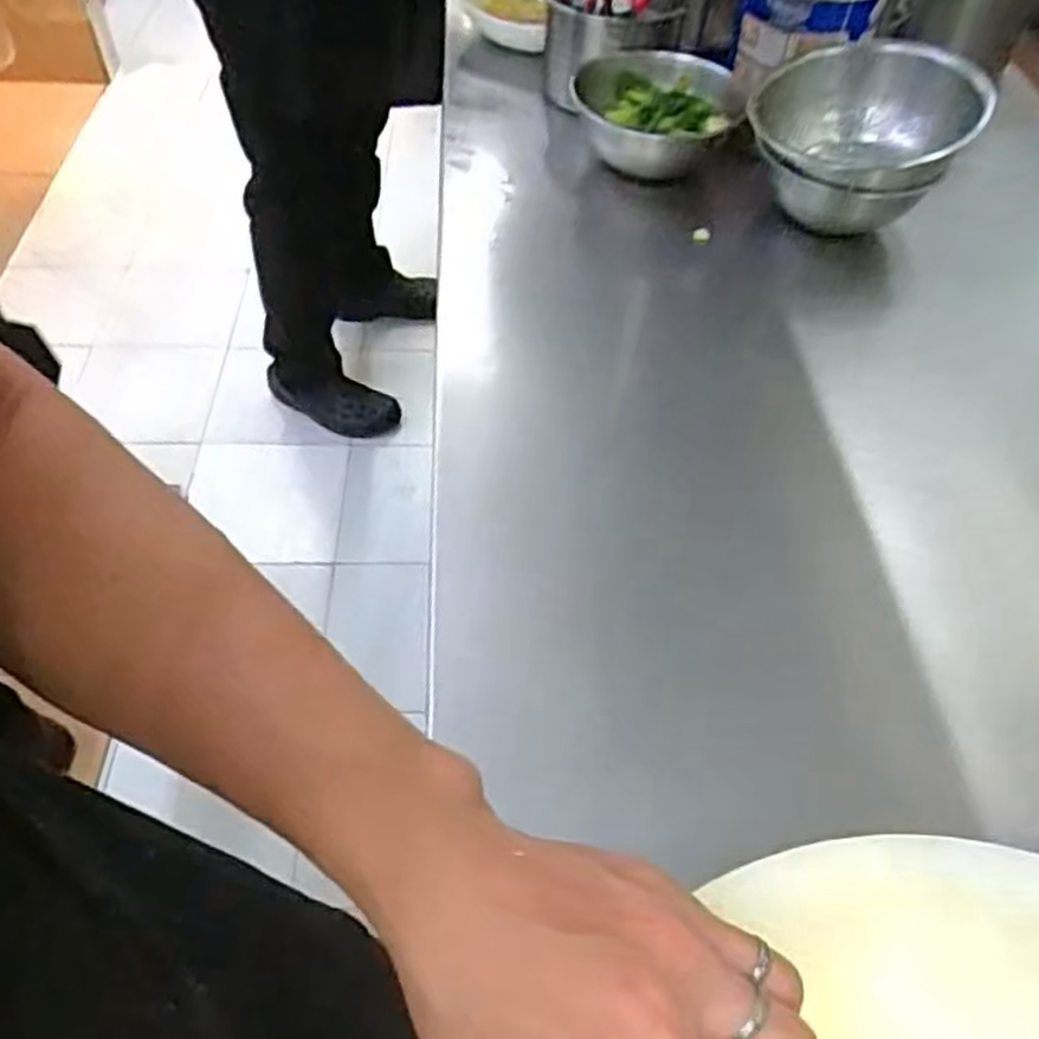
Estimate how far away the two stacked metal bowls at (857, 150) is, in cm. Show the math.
Edge pixels: (746, 110), (995, 110)
True size ≈ 22.8 cm
Apparent size = 995 - 746 = 249 px
Focal length ≈ 870 px
Distance from the camera = focal length × true size / apparent size = 870 × 22.8 / 249 = 79.7 cm
